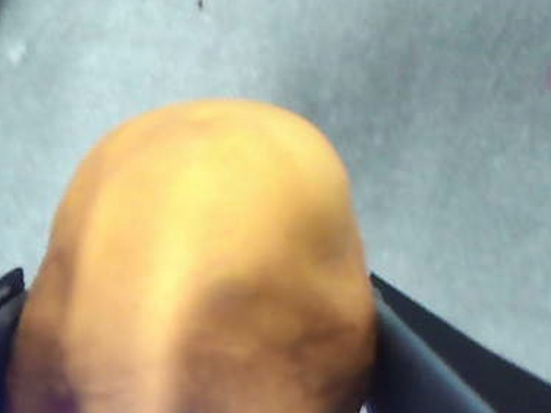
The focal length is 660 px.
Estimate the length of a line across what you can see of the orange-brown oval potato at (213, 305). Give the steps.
Actual span ≈ 5.8 cm
Opposite edges: (27, 305), (372, 305)
Span in the image = 372 - 27 = 345 px
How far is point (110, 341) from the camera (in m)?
0.089
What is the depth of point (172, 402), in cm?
8.4
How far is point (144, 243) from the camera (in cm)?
9.2
